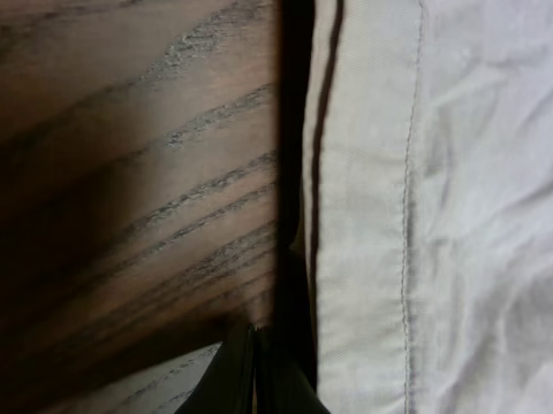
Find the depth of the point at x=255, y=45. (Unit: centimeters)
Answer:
9.3 cm
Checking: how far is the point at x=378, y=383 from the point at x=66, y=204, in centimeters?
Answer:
10.9 cm
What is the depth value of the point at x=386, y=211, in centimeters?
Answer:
11.7 cm
